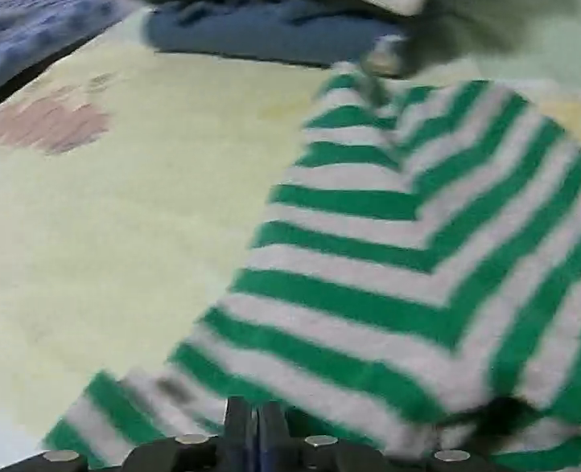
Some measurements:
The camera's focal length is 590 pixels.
Input: From where this photo was taken, how far away is pixel 313,356, in mm? A rough figure will do. Reply in plain English.
Output: The distance from the camera to pixel 313,356 is 166 mm.
Input: Please report the distance between the lens and pixel 490,326. [mm] A rough figure will do. Reply in plain English.
Output: From where the picture was taken, pixel 490,326 is about 137 mm away.
Input: How far from the camera would you say pixel 141,323 is, in mm? A rough figure will do. Reply in plain English.
Output: Pixel 141,323 appears at a camera distance of 230 mm.
Input: Pick the nearer of pixel 437,317 and pixel 128,342. Reply in plain English.
Output: Comparing how far pixel 437,317 and pixel 128,342 are from the camera, the nearer is pixel 437,317.
Input: please estimate depth for pixel 141,89
[mm] A rough figure will do. Reply in plain English.
Output: From where the picture was taken, pixel 141,89 is about 384 mm away.
Input: Looking at this photo, what's the depth of pixel 315,224, in mm? A rough figure will do. Reply in plain English.
Output: The picture puts pixel 315,224 at a depth of 204 mm.
